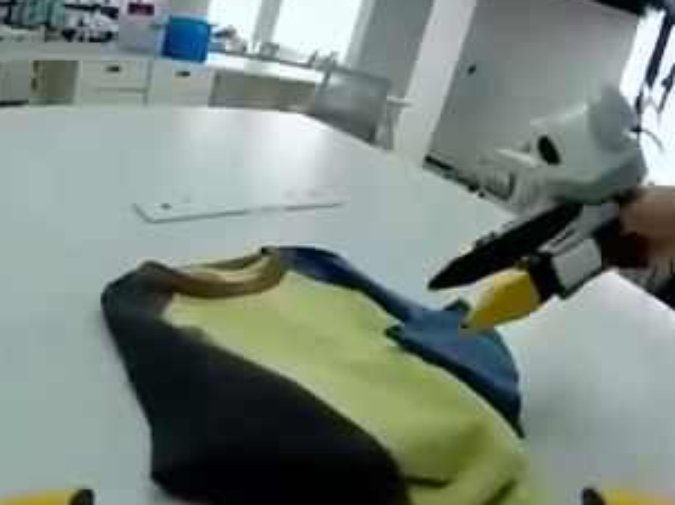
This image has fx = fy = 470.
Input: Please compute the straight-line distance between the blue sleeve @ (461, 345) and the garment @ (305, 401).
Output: ~15.7 centimeters
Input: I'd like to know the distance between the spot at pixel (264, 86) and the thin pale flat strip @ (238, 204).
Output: 252.0 centimeters
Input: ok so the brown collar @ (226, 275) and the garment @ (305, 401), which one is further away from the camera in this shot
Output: The brown collar sits farther back.
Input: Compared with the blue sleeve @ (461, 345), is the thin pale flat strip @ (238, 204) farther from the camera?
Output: Yes.
